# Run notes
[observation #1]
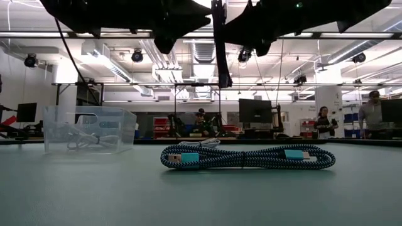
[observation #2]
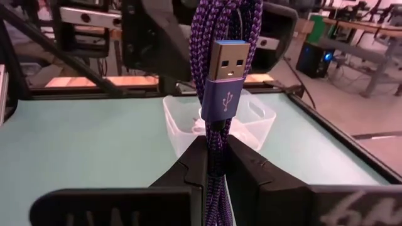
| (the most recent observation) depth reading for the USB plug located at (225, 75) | 7.7 cm |
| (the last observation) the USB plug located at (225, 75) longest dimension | 3.2 cm |
